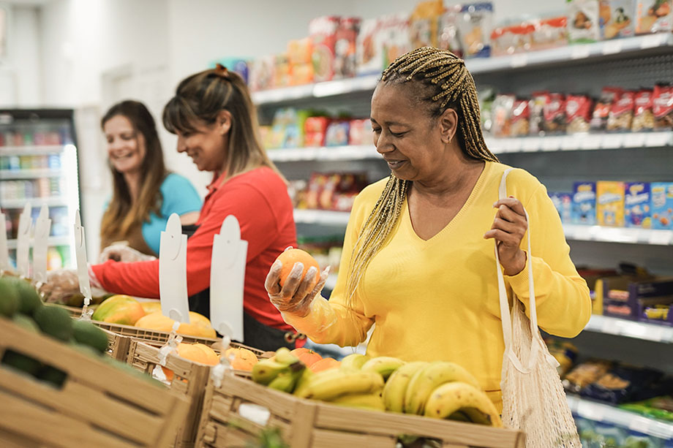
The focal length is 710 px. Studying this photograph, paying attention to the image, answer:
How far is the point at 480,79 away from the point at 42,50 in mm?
5586

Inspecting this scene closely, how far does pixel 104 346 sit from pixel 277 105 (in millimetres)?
4460

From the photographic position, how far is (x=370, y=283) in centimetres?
161

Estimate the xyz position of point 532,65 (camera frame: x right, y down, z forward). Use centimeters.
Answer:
(95, -77, 347)

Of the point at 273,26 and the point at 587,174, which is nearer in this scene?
the point at 587,174

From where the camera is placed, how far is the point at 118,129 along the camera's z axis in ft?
10.5

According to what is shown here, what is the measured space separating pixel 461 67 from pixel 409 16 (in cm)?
248

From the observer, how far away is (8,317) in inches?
39.6

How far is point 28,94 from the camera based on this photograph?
25.7 ft

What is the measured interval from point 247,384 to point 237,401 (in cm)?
5

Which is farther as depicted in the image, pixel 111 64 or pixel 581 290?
pixel 111 64

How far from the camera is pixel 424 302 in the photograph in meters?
1.54

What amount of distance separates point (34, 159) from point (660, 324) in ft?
18.7

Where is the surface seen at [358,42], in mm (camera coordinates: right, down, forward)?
(127, -1074, 4203)

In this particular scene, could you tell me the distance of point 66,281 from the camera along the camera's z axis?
86.5 inches

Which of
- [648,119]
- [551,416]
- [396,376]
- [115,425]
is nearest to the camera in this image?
[115,425]

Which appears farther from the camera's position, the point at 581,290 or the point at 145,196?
the point at 145,196

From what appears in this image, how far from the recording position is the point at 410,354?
1.57 meters

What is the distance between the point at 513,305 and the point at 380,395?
0.51m

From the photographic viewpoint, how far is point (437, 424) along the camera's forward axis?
1019 mm

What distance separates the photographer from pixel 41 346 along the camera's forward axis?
2.99ft

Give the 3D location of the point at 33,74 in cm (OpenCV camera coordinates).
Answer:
(-334, -165, 784)

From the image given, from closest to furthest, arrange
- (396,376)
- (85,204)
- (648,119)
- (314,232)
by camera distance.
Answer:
(396,376) < (648,119) < (314,232) < (85,204)
